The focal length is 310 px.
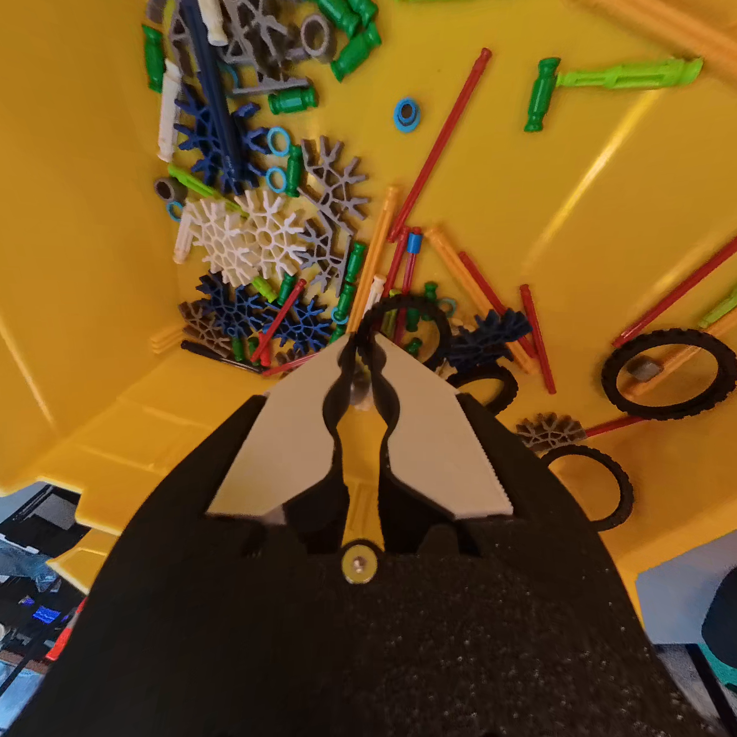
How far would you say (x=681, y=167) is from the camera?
4.07 inches

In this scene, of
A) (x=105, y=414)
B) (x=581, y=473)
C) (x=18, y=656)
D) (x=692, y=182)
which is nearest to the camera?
(x=692, y=182)

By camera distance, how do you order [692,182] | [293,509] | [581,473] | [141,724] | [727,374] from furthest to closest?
[581,473] → [727,374] → [692,182] → [293,509] → [141,724]

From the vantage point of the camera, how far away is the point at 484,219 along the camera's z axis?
12.3 centimetres

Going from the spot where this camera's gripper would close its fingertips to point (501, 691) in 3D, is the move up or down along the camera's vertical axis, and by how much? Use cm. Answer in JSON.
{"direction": "down", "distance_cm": 5.6}

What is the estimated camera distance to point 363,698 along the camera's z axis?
39 millimetres

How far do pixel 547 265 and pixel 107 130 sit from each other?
0.172 meters

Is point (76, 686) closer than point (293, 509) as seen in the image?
Yes

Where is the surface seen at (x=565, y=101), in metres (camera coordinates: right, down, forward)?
(0.063, -0.086, 0.100)

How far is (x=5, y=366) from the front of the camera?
0.106m

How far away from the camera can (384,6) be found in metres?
0.095

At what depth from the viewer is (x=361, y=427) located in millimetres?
186

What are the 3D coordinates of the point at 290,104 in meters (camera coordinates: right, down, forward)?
(-0.028, -0.093, 0.109)

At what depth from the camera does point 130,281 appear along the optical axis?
0.140 metres

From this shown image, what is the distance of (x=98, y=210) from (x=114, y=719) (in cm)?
14.6

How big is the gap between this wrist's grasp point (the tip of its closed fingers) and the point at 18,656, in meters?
2.447

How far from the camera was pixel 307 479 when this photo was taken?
0.070 meters

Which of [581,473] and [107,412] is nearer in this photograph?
[107,412]

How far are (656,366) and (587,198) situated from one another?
0.263 ft

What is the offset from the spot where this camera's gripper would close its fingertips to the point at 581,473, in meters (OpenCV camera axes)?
(0.131, 0.079, 0.037)

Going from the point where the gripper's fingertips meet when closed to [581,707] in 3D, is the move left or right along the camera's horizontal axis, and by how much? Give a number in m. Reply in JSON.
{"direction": "right", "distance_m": 0.026}

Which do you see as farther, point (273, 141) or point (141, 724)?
point (273, 141)

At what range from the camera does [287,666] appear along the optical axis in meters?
0.041

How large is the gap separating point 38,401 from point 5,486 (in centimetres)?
3.6

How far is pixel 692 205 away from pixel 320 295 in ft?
0.480

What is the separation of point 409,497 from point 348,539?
0.278 feet

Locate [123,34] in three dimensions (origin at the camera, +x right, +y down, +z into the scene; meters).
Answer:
(-0.081, -0.111, 0.102)
